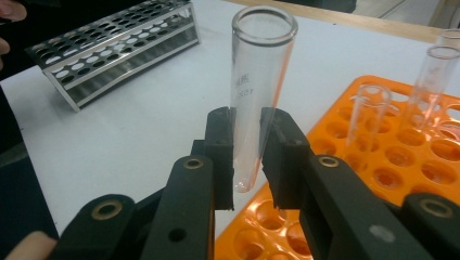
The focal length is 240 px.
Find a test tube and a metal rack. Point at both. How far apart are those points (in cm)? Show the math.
Test tube: at (264, 24), depth ≈ 6.7 cm
Metal rack: at (98, 54), depth ≈ 35.5 cm
Offset across the image ≈ 22.5 cm
Depth offset = 35.5 - 6.7 = 28.8 cm
Total distance = √(offset across the image² + depth offset²) = √(22.5² + 28.8²) = 36.5 cm
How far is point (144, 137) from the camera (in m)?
0.287
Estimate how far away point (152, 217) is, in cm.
6.9
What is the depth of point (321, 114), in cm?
26.9
